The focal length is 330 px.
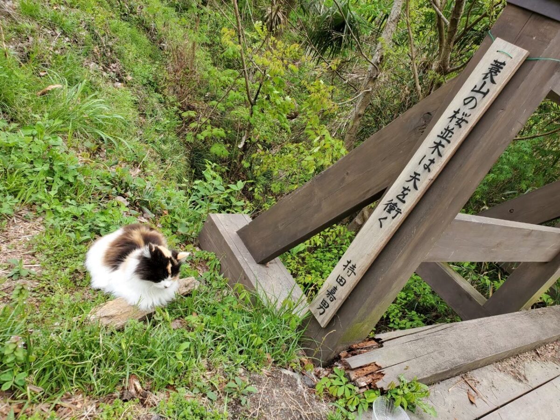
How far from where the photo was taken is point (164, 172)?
3.78 metres

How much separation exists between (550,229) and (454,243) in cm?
132

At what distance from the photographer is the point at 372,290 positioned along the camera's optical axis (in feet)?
5.56

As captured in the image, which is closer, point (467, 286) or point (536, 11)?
point (536, 11)

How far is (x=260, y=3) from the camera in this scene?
778 centimetres

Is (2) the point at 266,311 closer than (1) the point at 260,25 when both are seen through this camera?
Yes

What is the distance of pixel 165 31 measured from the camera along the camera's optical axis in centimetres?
612

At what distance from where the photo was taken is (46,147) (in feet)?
8.79

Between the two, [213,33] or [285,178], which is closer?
[285,178]

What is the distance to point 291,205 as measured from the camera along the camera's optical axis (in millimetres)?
2162

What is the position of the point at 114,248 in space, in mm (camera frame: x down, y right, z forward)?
(247, -1061, 2121)

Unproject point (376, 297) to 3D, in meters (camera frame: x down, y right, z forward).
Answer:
(0.45, 0.50, 1.72)

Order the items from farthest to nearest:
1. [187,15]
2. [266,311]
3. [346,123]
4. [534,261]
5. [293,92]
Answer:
[187,15] > [293,92] > [346,123] > [534,261] > [266,311]

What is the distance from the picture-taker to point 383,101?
5262 mm

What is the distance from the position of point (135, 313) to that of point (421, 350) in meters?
1.72

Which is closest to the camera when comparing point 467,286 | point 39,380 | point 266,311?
point 39,380

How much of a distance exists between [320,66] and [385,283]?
13.0ft

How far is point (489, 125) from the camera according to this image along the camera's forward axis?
1.49m

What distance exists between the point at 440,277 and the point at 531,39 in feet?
8.62

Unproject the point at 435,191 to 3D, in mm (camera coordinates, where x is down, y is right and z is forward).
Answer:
(-88, 740, 1577)

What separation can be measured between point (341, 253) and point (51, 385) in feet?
11.3

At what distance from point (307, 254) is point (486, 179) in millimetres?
2754

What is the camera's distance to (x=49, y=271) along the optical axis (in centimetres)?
203
